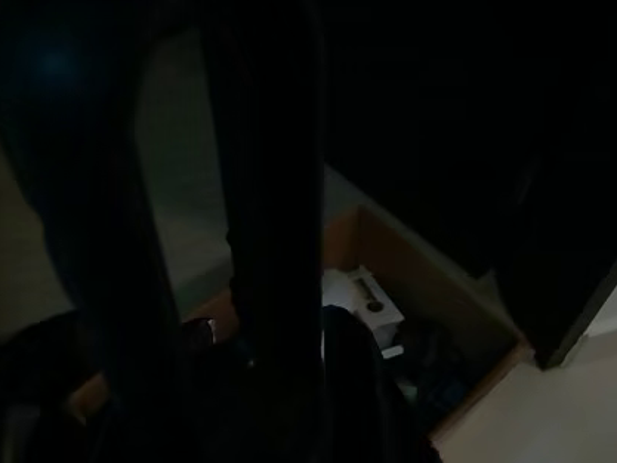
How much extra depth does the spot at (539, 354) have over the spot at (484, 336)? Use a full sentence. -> Along the optical axis, the spot at (539, 354) is offset behind the spot at (484, 336) by 11.8 centimetres.
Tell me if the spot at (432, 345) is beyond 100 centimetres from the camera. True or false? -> false
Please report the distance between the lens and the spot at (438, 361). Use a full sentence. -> The distance from the camera to the spot at (438, 361) comes out to 73.9 centimetres.
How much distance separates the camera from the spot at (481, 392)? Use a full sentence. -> Relative to the camera, the spot at (481, 392) sits at a depth of 62.6 centimetres.
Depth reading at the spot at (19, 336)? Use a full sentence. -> In camera coordinates, the spot at (19, 336) has a depth of 81.0 centimetres.
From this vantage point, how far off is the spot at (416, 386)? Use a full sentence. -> The spot at (416, 386) appears at a camera distance of 72.0 centimetres.
